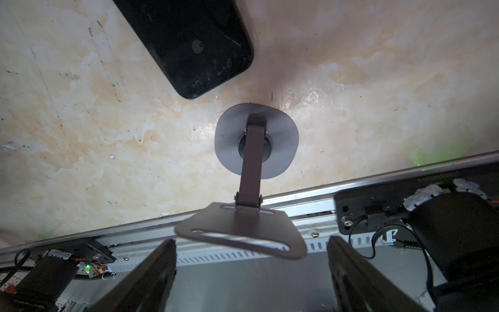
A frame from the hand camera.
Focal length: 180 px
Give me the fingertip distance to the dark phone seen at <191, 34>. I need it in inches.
Approx. 5.4 inches
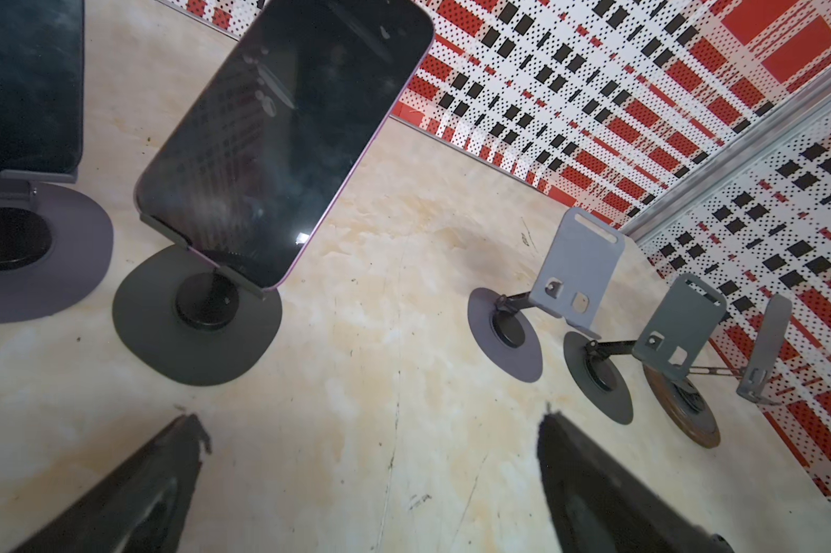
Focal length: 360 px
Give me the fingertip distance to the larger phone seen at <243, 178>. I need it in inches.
Approx. 4.3 inches
